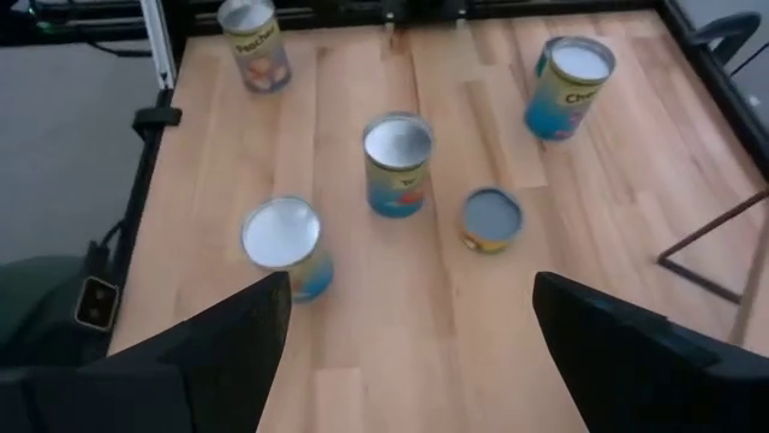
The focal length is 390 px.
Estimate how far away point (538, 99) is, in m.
0.461
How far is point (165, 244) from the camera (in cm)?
42.8
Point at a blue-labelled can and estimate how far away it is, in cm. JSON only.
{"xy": [578, 71], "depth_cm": 40.8}
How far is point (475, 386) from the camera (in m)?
0.355
